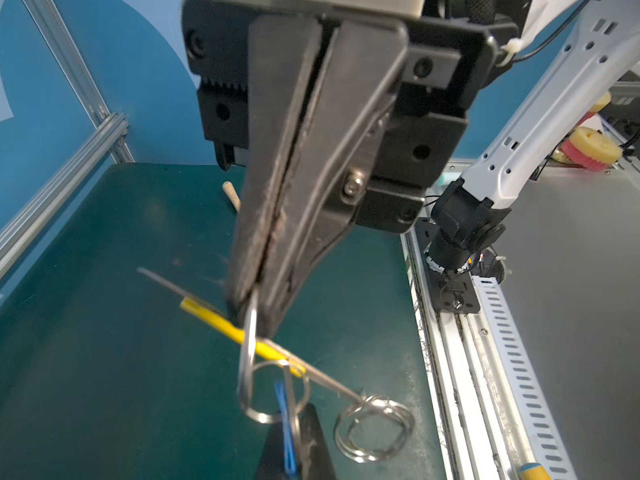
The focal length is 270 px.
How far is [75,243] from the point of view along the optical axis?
1.545 ft

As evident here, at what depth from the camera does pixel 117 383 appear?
13.14 inches

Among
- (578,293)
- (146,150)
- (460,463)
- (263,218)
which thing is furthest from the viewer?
(146,150)

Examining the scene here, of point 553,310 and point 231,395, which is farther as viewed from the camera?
point 553,310

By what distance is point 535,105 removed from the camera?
0.345 metres

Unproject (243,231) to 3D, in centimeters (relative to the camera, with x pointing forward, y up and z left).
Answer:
(6.6, 0.2, 1.9)

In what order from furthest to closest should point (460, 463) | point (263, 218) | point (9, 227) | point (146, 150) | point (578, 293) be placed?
point (146, 150)
point (578, 293)
point (9, 227)
point (460, 463)
point (263, 218)

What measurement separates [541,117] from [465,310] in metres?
0.255

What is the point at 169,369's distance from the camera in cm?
35.3

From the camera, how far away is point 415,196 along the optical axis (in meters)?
0.114

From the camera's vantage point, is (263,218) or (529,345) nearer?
(263,218)

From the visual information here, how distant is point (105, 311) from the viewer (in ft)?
1.294

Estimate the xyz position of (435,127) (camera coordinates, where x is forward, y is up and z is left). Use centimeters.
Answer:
(10.1, 3.7, -4.0)

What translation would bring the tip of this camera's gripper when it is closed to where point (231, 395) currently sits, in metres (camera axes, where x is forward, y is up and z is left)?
(0.251, -0.140, 0.110)

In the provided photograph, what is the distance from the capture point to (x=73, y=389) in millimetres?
323

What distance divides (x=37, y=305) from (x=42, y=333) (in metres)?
0.057

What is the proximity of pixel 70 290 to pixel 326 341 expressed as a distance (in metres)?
0.440

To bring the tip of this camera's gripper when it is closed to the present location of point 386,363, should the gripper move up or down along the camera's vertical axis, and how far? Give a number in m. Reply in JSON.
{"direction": "down", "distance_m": 0.110}

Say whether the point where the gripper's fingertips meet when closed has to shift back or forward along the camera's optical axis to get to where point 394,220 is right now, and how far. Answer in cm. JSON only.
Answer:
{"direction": "forward", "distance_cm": 3.0}

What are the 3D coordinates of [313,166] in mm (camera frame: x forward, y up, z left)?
(72, 18, 2)

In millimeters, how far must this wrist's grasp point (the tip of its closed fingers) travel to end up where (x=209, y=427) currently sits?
309

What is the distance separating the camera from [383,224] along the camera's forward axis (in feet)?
0.406

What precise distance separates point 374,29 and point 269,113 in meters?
0.037

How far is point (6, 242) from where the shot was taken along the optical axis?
38.3 cm

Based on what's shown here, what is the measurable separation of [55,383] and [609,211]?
1.040 m

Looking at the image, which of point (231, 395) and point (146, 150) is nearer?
point (231, 395)

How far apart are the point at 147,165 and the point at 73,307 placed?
0.362m
